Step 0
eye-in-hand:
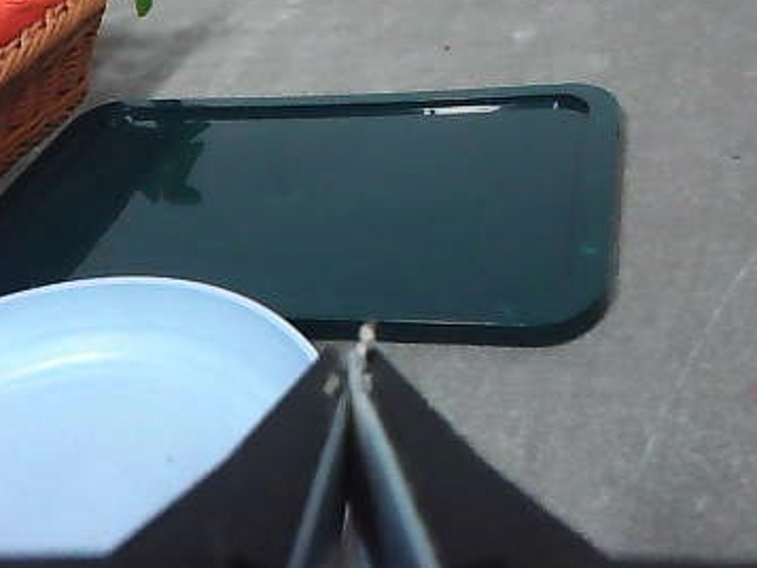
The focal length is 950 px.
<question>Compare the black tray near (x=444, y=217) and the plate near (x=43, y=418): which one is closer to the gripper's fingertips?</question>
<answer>The plate</answer>
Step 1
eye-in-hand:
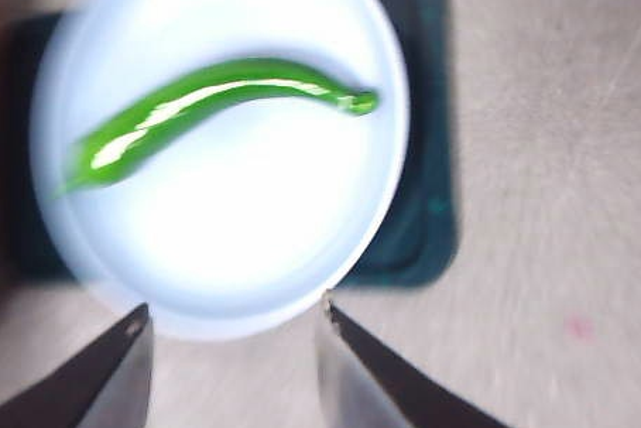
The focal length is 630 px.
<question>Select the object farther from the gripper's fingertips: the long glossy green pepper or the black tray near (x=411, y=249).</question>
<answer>The long glossy green pepper</answer>
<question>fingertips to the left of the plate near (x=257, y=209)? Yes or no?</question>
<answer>Yes</answer>
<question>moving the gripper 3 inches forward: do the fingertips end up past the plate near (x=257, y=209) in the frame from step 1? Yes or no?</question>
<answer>No</answer>
